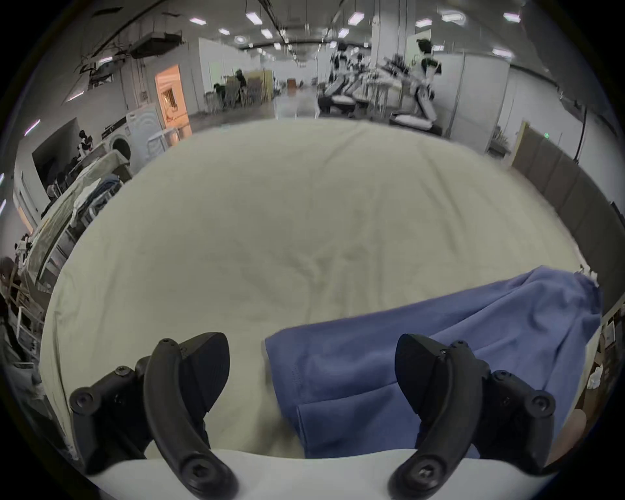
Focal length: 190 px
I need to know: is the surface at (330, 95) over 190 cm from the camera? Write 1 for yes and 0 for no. 1
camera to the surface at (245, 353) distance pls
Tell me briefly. The camera is 12.3 cm from the surface at (245, 353).
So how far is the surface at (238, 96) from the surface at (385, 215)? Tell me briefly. Roughly 699.9 cm in a straight line.
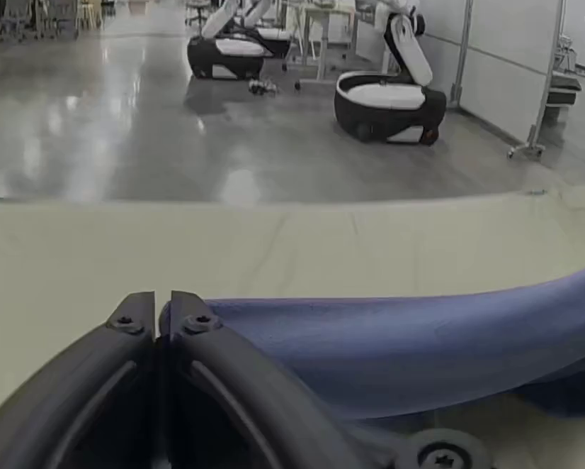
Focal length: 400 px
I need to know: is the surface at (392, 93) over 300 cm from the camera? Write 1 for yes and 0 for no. 0
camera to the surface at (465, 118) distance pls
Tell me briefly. The camera is 329.7 cm from the surface at (465, 118).
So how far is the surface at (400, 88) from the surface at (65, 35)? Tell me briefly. Roughly 550.7 cm in a straight line.
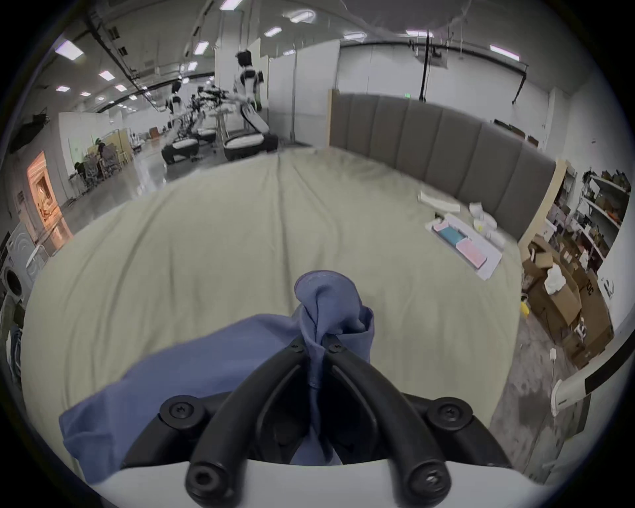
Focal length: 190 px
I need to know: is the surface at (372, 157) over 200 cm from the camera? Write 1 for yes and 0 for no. 0
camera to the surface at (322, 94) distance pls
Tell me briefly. The camera is 203.4 cm from the surface at (322, 94).
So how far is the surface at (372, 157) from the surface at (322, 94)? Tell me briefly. Roughly 217.6 cm in a straight line.
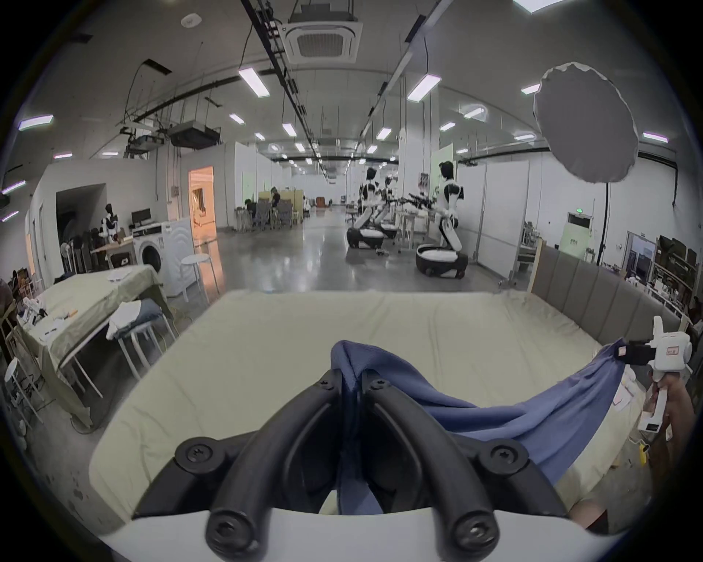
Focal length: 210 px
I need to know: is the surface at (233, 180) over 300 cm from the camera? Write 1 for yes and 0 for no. 1
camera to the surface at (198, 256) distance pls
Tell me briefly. The camera is 177.6 cm from the surface at (198, 256).
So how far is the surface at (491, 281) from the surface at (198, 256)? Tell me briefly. Roughly 379.0 cm in a straight line.
